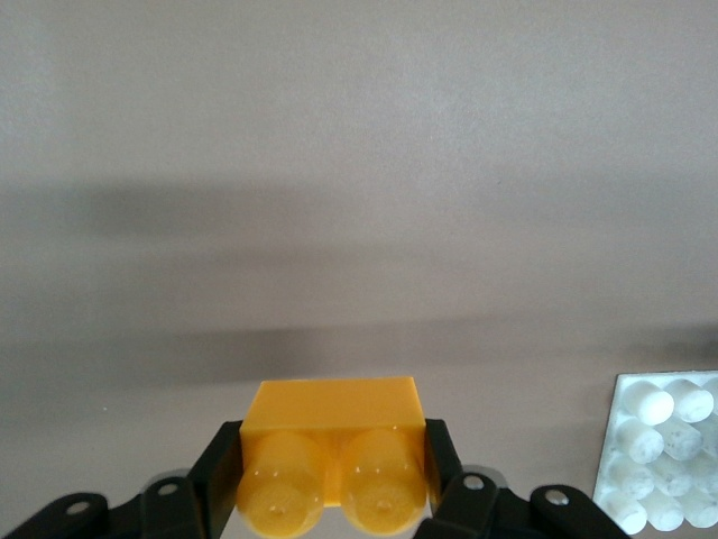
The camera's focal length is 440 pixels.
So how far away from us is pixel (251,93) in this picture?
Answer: 23.6 centimetres.
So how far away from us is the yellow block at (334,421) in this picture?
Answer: 14.8 centimetres.
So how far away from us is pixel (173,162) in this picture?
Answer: 24.0 centimetres.
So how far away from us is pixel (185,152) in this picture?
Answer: 23.9 centimetres.
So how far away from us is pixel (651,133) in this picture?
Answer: 27.3 centimetres.
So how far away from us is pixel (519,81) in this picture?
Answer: 25.4 centimetres.
